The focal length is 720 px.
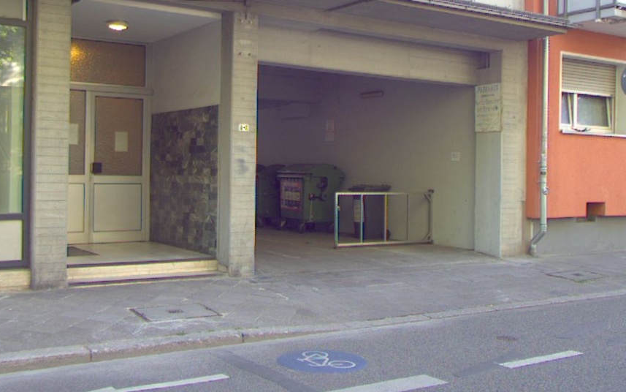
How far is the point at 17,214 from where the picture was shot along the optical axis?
786 centimetres

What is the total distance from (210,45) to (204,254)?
8.95ft

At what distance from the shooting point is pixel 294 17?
10.1 metres

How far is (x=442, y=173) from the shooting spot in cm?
1371

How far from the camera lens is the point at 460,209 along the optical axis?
1338 centimetres

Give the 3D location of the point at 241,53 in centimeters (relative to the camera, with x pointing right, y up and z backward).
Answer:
(-96, 181, -940)

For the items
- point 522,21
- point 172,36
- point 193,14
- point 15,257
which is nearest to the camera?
point 15,257

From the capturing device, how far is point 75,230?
10664mm

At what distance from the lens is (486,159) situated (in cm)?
1271

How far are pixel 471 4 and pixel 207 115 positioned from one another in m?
4.15

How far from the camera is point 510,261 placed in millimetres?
11866

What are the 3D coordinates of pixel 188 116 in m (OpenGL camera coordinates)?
(-1.80, 1.10, -10.18)

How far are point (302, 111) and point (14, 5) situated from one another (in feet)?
32.5

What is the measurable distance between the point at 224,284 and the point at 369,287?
5.95ft

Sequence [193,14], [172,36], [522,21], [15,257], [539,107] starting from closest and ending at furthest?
[15,257] < [193,14] < [172,36] < [522,21] < [539,107]

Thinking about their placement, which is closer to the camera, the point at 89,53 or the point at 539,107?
the point at 89,53

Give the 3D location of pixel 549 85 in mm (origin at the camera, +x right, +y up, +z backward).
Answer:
(4049, 1844, -12978)

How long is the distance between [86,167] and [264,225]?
5.56 m

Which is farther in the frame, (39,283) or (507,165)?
(507,165)

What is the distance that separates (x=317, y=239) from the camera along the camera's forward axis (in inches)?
518

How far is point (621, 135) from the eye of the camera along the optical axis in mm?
14328

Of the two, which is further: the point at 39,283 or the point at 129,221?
the point at 129,221

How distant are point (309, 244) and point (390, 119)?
3763mm
